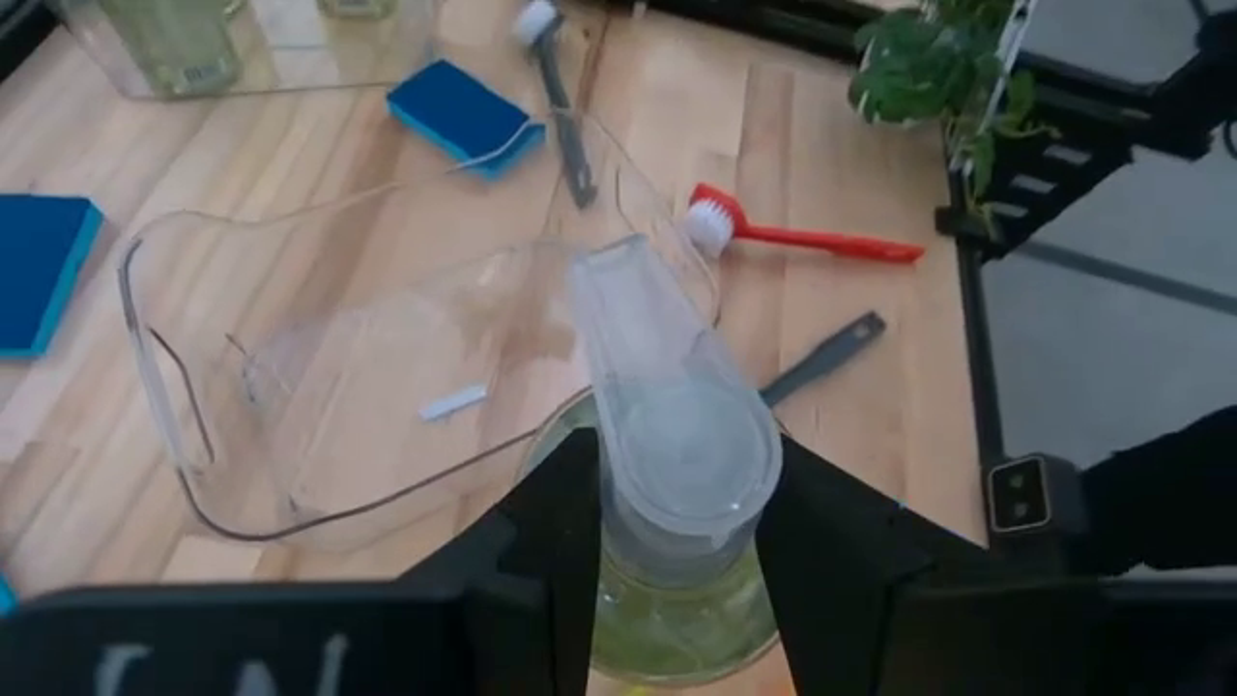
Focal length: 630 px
Between the blue sponge located at (445, 105) and the red brush located at (716, 223), which would min() with key set to pixel x return, the red brush located at (716, 223) or the blue sponge located at (445, 105)?
the blue sponge
To touch the red brush located at (716, 223) and then the blue sponge located at (445, 105), should the gripper travel to the right or left?
left
